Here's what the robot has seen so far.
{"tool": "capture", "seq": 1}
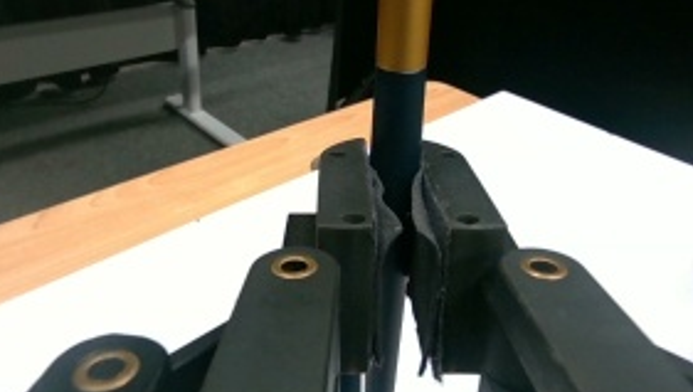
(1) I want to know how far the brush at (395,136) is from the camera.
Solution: I'd say 4 in.
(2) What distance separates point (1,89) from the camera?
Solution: It's 71 in away.
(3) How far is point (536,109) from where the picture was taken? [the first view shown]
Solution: Maybe 23 in.
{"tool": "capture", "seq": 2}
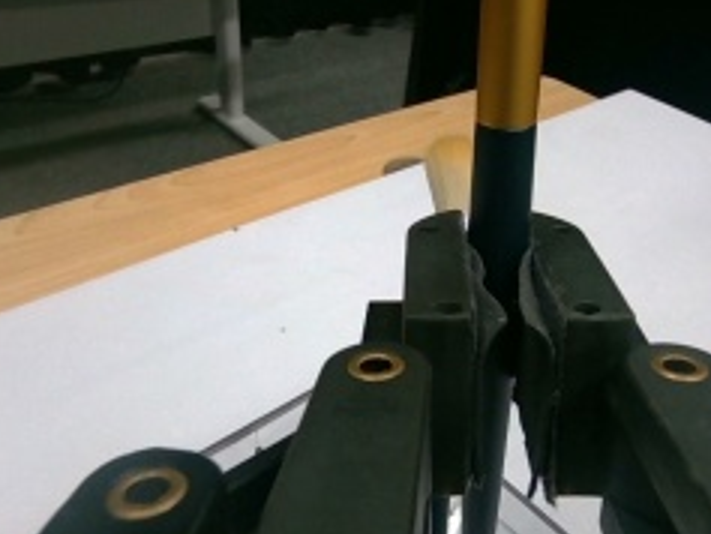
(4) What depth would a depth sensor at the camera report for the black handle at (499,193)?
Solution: 4 in, roughly.
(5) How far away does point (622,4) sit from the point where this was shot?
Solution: Roughly 43 in.
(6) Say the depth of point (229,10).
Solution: Roughly 66 in from the viewpoint.
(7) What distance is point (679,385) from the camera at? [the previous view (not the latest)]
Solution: 2 in from the camera.
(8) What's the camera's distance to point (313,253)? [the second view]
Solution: Its depth is about 13 in.
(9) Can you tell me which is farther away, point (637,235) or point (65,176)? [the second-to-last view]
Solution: I'd go with point (65,176).
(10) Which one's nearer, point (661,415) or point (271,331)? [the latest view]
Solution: Point (661,415) is closer to the camera.
